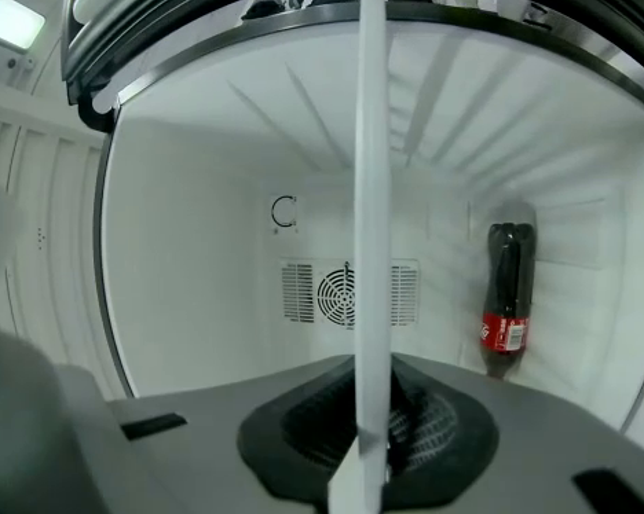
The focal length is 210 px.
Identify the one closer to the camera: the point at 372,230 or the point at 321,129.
point at 372,230
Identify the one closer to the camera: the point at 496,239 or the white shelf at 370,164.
white shelf at 370,164
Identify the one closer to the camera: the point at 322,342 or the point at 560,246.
point at 560,246
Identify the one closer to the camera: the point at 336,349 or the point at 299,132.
point at 299,132
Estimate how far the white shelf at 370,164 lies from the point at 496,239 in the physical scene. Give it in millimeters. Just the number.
232
